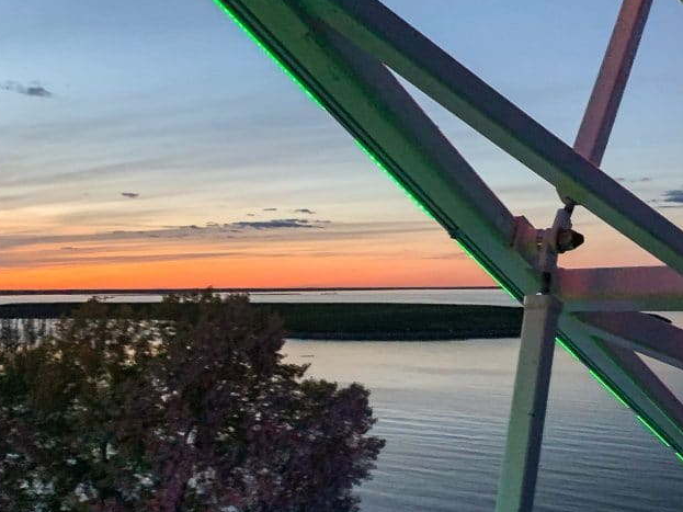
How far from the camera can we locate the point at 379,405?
191 ft

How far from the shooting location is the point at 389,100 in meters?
3.07

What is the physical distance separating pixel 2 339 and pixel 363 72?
43334 mm

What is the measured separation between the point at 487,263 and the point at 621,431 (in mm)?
46683

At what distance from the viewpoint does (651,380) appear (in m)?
5.00

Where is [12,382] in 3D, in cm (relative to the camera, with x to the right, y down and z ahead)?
(-996, 386, 2806)

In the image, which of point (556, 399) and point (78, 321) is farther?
point (556, 399)

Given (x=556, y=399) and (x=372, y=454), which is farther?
(x=556, y=399)

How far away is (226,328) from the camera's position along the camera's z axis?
23507mm

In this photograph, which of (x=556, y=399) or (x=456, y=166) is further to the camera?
(x=556, y=399)

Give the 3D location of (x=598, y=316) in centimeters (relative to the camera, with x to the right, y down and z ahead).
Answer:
(121, 28, 414)

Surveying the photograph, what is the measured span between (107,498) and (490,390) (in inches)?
1768

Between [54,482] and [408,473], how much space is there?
19.6 m

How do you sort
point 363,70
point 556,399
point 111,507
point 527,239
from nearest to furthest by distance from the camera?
point 363,70 → point 527,239 → point 111,507 → point 556,399

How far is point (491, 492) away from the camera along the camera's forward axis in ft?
119

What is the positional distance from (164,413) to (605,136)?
2010cm

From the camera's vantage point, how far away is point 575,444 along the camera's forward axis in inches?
1702

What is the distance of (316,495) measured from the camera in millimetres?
22781

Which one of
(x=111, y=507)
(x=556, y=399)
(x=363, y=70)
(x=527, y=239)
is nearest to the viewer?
(x=363, y=70)

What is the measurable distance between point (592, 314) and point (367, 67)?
1.81 meters

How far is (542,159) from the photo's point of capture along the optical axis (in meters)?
2.94

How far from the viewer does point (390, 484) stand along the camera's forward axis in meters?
38.4

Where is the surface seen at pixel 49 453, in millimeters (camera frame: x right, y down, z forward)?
(-7842, 5346, 24741)
